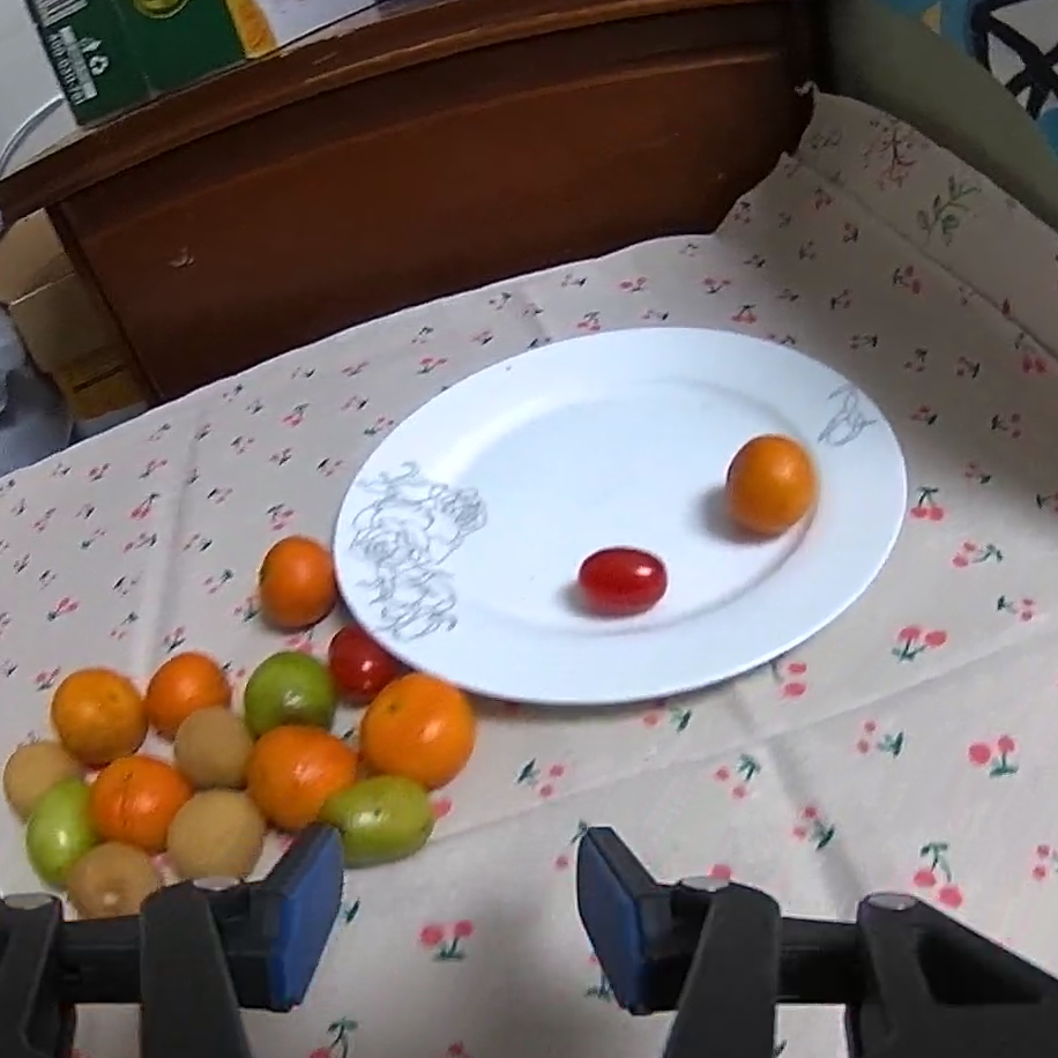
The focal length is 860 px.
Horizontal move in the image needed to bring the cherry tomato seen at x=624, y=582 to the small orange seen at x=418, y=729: left.
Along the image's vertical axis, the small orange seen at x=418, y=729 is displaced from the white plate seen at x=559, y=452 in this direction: down.
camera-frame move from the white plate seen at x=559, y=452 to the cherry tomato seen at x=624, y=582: 0.4 in right, 2.2 in down and 3.1 in back
